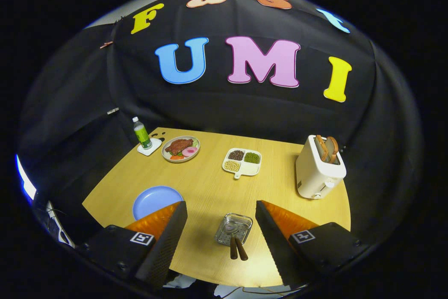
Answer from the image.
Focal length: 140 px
farthest of the wooden table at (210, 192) and the white divided tray: the white divided tray
the white divided tray width estimate: 0.16 m
the white toaster z-depth: 0.33 m
camera proximity the blue plate vs the green-labelled bottle: the blue plate
